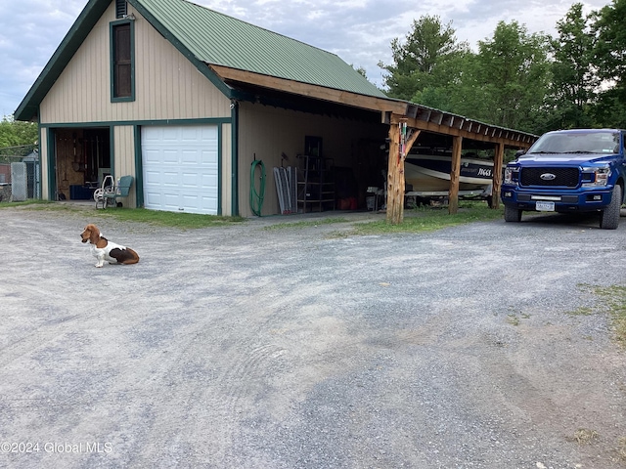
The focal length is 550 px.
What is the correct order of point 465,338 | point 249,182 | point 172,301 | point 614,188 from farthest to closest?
point 249,182 > point 614,188 > point 172,301 > point 465,338

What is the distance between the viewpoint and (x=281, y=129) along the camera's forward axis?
54.0 ft

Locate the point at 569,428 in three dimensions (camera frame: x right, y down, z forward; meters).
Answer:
(1.51, 1.14, 3.25)

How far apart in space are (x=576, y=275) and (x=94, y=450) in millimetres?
6132

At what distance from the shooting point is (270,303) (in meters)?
5.98

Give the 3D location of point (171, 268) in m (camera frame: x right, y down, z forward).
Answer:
(-2.07, 0.49, 8.09)

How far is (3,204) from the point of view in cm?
1894

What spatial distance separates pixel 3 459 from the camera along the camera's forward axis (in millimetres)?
2922

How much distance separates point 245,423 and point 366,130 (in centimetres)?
1962

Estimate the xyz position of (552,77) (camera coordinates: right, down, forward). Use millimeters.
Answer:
(12861, -8442, 29750)

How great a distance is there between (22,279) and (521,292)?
6194mm

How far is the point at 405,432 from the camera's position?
3.23 metres

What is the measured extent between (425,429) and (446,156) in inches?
592

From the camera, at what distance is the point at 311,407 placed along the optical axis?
3.54 m

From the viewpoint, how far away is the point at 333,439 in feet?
10.4

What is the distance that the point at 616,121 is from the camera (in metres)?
27.7

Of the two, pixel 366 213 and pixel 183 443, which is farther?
pixel 366 213

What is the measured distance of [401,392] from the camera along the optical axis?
375 centimetres

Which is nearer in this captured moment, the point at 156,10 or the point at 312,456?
the point at 312,456

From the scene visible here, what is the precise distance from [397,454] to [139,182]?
50.6ft

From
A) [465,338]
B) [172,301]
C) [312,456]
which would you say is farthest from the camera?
[172,301]

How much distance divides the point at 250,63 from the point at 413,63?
37.1 m

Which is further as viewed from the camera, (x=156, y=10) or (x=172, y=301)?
(x=156, y=10)
